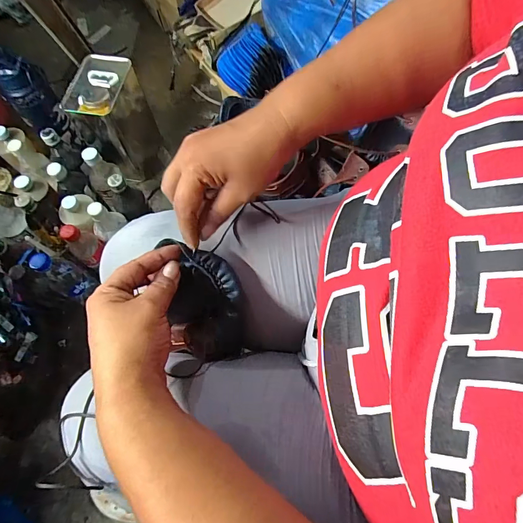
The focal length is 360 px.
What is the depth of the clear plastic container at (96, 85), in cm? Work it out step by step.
Edges: (110, 55), (82, 114)
Real size ≈ 13.4 cm
Size in pixels = √((110 - 82)² + (114 - 55)²) = 65 px
Distance = focal length × real size / size in pixels = 360 × 13.4 / 65 = 74.2 cm
